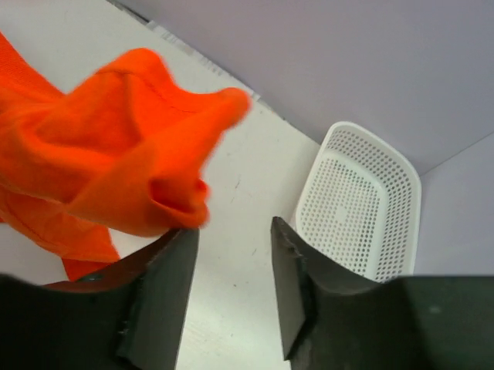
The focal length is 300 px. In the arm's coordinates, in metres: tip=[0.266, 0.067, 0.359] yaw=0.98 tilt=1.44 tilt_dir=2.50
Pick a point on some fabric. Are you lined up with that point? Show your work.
Fabric: pixel (79, 173)
Going straight down, the gripper lands at: (158, 317)
Gap right in the image ~ -0.072 m
Gap up in the image ~ 0.010 m
Image right, in the arm's axes = (cos(yaw), sin(yaw)) = (cos(0.98), sin(0.98)) = (0.557, 0.830)
Image up, in the arm's axes = (-sin(yaw), cos(yaw)) = (-0.830, 0.557)
Move = gap right * image right + gap up * image up = -0.072 * (0.557, 0.830) + 0.010 * (-0.830, 0.557) = (-0.048, -0.054) m
Goal = tip + move = (0.266, 0.067) + (-0.048, -0.054) = (0.218, 0.013) m
Length of the move = sqrt((-0.048)**2 + (-0.054)**2) = 0.072 m
Lined up (within 0.02 m)? 0.072 >= 0.02, so no
